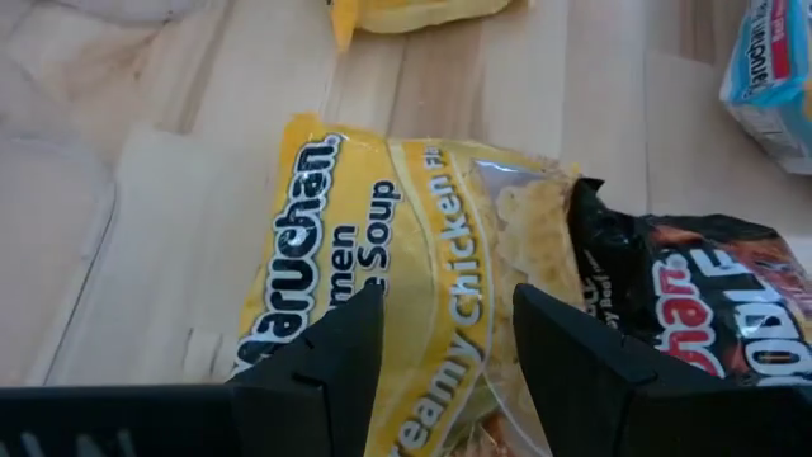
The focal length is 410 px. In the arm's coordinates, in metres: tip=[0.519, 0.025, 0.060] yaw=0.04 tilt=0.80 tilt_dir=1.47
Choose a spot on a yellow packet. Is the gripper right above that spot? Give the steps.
Yellow packet: pixel (419, 274)
Where the gripper would land: (447, 304)
Gap right in the image: about -0.009 m
Gap up in the image: about 0.006 m
Image right, in the arm's axes = (cos(yaw), sin(yaw)) = (cos(0.04), sin(0.04)) = (0.999, 0.040)
Image up, in the arm's axes = (-sin(yaw), cos(yaw)) = (-0.040, 0.999)
Move = gap right * image right + gap up * image up = -0.009 * (0.999, 0.040) + 0.006 * (-0.040, 0.999) = (-0.009, 0.006) m
New position = tip + move = (0.519, 0.025) + (-0.009, 0.006) = (0.510, 0.031) m
Distance to move = sqrt((-0.009)^2 + 0.006^2) = 0.011 m
Lined up (within 0.02 m)? 0.011 < 0.02, so yes
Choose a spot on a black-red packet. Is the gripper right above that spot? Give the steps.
Black-red packet: pixel (692, 298)
Where the gripper would land: (447, 304)
Gap right in the image: about 0.073 m
Gap up in the image: about 0.004 m
Image right, in the arm's axes = (cos(yaw), sin(yaw)) = (cos(0.04), sin(0.04)) = (0.999, 0.040)
Image up, in the arm's axes = (-sin(yaw), cos(yaw)) = (-0.040, 0.999)
Move = gap right * image right + gap up * image up = 0.073 * (0.999, 0.040) + 0.004 * (-0.040, 0.999) = (0.073, 0.007) m
New position = tip + move = (0.519, 0.025) + (0.073, 0.007) = (0.592, 0.032) m
Distance to move = sqrt(0.073^2 + 0.007^2) = 0.073 m
Lined up (within 0.02 m)? 0.073 >= 0.02, so no
